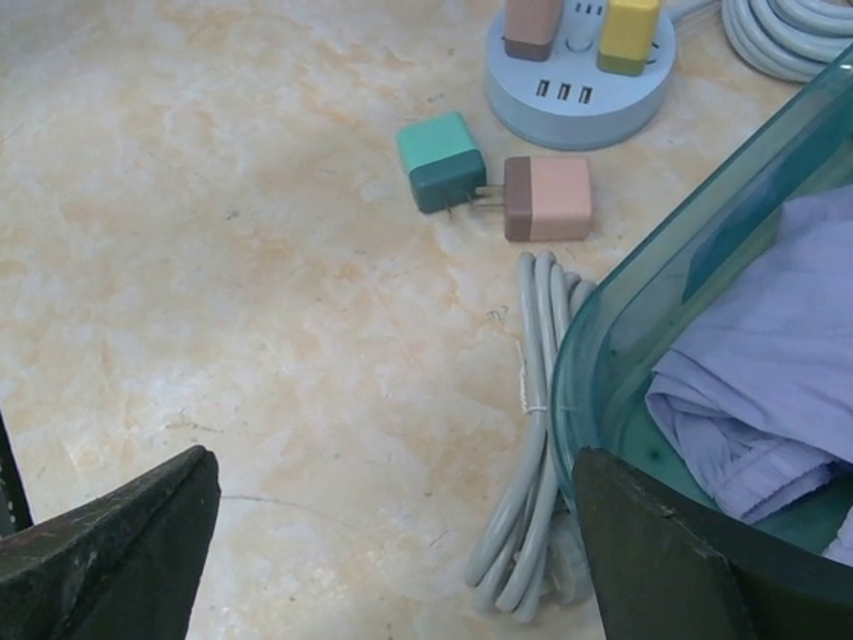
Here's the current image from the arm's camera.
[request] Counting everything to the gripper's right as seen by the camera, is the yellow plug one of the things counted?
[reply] yes
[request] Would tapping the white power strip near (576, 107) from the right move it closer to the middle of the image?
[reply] yes
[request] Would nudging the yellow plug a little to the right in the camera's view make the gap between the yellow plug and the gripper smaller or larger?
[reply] larger
